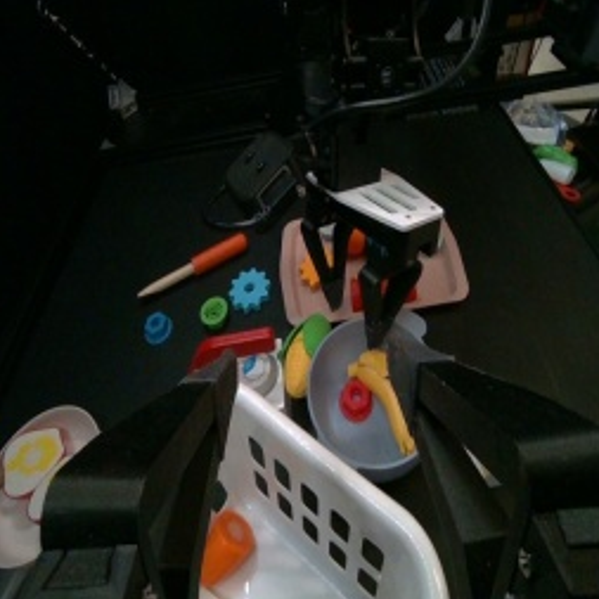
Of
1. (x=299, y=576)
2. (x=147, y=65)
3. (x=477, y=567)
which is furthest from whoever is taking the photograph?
(x=147, y=65)

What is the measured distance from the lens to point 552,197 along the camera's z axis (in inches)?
19.78

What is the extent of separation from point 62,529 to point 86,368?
0.422 meters

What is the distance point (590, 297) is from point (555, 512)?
1.453ft

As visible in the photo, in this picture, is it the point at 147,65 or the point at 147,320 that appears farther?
the point at 147,65

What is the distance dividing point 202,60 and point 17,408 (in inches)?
22.40

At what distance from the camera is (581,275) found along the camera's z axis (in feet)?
1.408

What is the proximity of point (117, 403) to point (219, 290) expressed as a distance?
0.154m

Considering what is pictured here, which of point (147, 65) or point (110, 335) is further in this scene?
point (147, 65)

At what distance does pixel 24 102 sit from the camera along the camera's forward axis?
20.45 inches

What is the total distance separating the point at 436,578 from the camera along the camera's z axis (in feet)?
0.605

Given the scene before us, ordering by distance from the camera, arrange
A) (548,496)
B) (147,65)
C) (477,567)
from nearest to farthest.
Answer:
(548,496) → (477,567) → (147,65)

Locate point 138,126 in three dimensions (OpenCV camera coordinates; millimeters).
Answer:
(-308, -249, 709)

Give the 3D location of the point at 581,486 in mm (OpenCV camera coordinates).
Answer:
(54, 27, 70)

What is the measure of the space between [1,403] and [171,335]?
0.646ft

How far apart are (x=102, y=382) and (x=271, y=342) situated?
21.3 centimetres

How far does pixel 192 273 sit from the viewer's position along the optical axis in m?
0.490

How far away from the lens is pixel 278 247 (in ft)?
1.663

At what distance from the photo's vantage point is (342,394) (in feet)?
1.225

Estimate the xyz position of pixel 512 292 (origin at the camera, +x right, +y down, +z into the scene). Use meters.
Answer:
(0.248, -0.006, 0.428)

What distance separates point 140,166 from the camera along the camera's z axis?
2.133ft

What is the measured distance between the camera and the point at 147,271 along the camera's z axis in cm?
51.1
